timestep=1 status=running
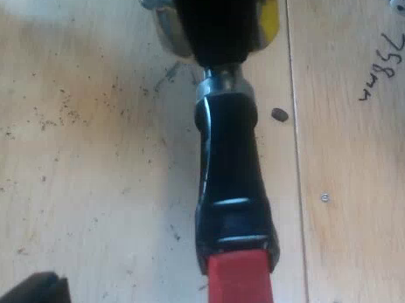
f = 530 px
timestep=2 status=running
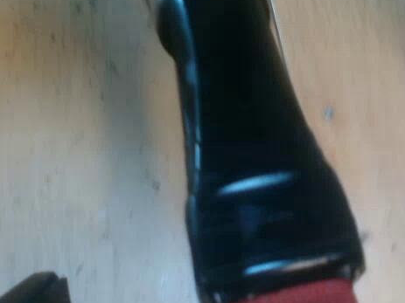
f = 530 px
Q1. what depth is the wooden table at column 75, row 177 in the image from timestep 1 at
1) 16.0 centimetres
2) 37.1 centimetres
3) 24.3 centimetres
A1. 2)

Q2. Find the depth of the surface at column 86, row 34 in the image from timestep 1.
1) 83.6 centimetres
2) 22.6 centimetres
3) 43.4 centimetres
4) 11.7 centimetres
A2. 3)

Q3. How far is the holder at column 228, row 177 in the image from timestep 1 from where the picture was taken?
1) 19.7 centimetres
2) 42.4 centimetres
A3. 1)

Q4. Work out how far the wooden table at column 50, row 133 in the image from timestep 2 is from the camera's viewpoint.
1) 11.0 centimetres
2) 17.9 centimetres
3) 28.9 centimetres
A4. 3)

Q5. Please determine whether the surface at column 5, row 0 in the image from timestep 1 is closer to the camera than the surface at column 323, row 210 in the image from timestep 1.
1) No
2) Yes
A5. 1)

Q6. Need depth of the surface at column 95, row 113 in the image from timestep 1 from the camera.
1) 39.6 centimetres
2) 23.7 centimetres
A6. 1)

